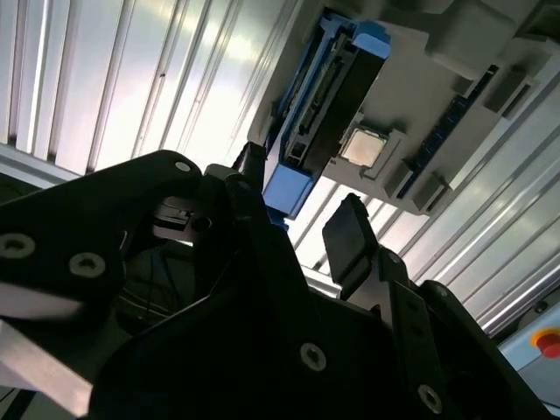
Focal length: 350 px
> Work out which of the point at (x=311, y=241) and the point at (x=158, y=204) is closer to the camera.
Of the point at (x=311, y=241) and the point at (x=158, y=204), the one in front from the camera's view is the point at (x=158, y=204).
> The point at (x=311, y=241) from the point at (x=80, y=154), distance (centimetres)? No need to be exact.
The distance of the point at (x=311, y=241) from the point at (x=80, y=154) is about 27 centimetres.
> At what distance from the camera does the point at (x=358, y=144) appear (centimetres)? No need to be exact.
From where the picture was taken, the point at (x=358, y=144) is about 32 centimetres away.
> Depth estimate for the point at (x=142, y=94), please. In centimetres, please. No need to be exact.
The point at (x=142, y=94) sits 32 centimetres from the camera.
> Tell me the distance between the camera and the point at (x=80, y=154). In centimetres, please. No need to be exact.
Looking through the camera, the point at (x=80, y=154) is about 36 centimetres away.
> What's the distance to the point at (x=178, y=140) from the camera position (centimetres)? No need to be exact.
The point at (x=178, y=140) sits 35 centimetres from the camera.
